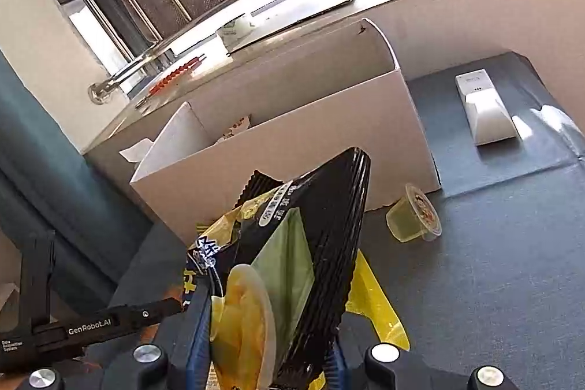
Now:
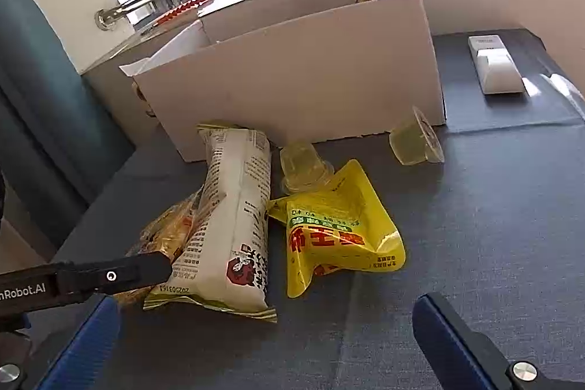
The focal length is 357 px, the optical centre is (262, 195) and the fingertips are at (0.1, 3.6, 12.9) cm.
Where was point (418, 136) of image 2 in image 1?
[411, 217]
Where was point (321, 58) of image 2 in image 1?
[308, 150]
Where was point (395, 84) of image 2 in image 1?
[386, 162]
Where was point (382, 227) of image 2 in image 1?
[386, 317]
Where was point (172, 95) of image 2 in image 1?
[171, 195]
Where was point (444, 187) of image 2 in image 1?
[444, 260]
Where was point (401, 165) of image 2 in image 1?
[399, 243]
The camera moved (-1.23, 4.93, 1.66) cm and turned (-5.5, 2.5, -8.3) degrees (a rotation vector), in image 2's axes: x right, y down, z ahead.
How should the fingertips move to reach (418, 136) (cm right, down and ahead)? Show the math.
In image 1: (411, 217)
Lens distortion: too large to triangulate
Depth ≈ 23.9 cm
Right of the camera ≈ 11.3 cm
Down from the camera ≈ -4.2 cm
Offset = (right, down, depth) - fingertips = (11.3, -4.2, 23.9) - (0.1, 3.6, 12.9) = (11.2, -7.8, 11.0) cm
Is that point where the fingertips would close? no
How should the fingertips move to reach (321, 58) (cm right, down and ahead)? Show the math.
In image 1: (308, 150)
Lens distortion: too large to triangulate
Depth ≈ 26.7 cm
Right of the camera ≈ 4.7 cm
Down from the camera ≈ -10.9 cm
Offset = (right, down, depth) - fingertips = (4.7, -10.9, 26.7) - (0.1, 3.6, 12.9) = (4.6, -14.5, 13.8) cm
Is that point where the fingertips would close? no
